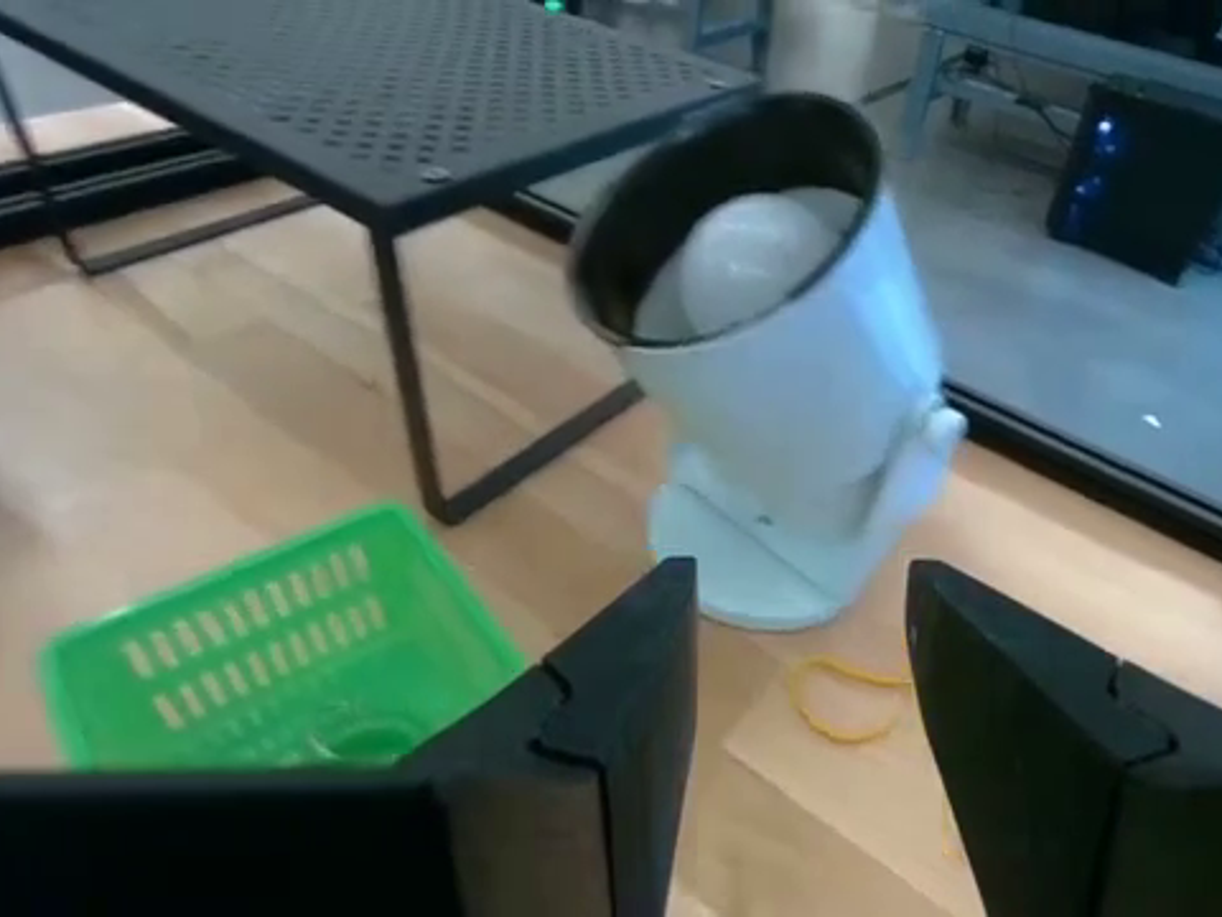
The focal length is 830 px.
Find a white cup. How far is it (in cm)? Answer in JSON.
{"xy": [777, 345], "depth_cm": 23.7}
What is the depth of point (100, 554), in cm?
34.0
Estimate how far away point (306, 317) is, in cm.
48.3
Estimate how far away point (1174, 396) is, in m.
2.063
